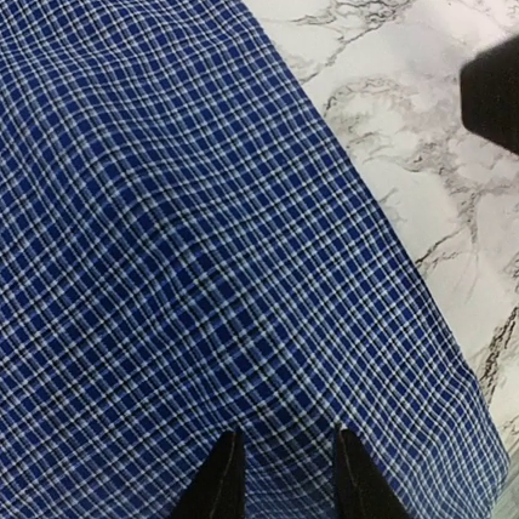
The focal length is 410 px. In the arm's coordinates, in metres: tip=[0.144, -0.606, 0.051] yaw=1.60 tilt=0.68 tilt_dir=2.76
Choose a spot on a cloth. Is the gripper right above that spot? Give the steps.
Cloth: at (147, 261)
Where the gripper would land: (267, 427)
Offset right in the picture: about -0.035 m
Offset up in the picture: about 0.049 m
Picture right, in the arm's axes = (cos(yaw), sin(yaw)) = (cos(1.60), sin(1.60)) = (-0.029, 1.000)
Picture up, in the arm's axes = (-sin(yaw), cos(yaw)) = (-1.000, -0.029)
Move = offset right * picture right + offset up * picture up = -0.035 * (-0.029, 1.000) + 0.049 * (-1.000, -0.029) = (-0.048, -0.036) m
Target = tip + move = (0.144, -0.606) + (-0.048, -0.036) = (0.096, -0.642) m
Length of the move = sqrt((-0.048)^2 + (-0.036)^2) = 0.060 m
Lined up (within 0.02 m)? 0.060 >= 0.02, so no
